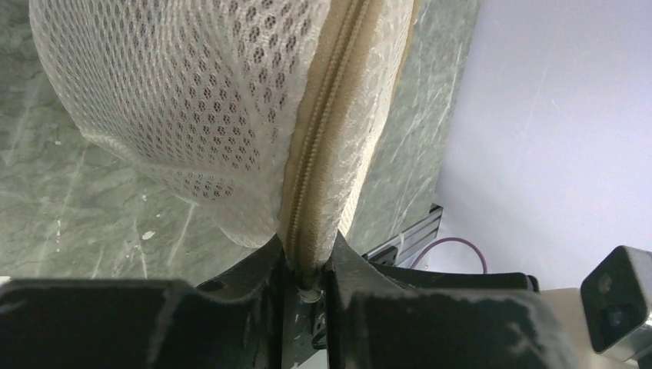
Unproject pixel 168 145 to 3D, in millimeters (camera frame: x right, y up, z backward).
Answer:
(-60, 16, -126)

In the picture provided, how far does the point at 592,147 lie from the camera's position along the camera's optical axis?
1.644 feet

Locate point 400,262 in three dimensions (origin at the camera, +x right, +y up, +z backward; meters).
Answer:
(0.141, -0.141, -0.615)

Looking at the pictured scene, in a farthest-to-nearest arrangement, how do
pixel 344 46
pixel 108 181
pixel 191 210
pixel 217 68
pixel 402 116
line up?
pixel 402 116 → pixel 191 210 → pixel 108 181 → pixel 217 68 → pixel 344 46

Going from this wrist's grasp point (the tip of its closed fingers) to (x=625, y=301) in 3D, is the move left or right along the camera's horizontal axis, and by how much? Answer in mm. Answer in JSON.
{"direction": "right", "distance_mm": 140}

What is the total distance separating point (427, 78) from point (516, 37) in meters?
0.212

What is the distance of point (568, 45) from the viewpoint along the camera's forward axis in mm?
497

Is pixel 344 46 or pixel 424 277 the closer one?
pixel 344 46

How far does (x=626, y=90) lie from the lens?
464 mm

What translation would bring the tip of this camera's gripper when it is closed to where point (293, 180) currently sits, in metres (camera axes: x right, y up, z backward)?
(-0.003, 0.019, 0.058)

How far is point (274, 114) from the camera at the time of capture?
90 millimetres

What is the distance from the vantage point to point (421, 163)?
542 mm

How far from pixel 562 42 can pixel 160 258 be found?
613 mm

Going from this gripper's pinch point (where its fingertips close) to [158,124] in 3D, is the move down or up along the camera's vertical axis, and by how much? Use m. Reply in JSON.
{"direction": "up", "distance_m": 0.040}

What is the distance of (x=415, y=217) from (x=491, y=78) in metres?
0.277

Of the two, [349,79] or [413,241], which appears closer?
[349,79]

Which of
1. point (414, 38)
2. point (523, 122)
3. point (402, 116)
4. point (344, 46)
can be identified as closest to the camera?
point (344, 46)

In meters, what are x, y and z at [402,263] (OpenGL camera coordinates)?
(0.145, -0.144, -0.622)

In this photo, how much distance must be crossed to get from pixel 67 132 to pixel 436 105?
0.469 meters

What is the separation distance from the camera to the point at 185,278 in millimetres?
267

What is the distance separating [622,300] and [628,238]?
0.472 meters

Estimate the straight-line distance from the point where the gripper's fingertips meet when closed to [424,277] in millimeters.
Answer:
84

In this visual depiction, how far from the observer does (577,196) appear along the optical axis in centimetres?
52.6

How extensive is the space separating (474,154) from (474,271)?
0.784 ft

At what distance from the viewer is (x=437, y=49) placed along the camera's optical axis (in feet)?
1.501

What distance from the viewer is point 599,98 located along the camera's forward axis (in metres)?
0.484

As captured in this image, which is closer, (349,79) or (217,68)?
(349,79)
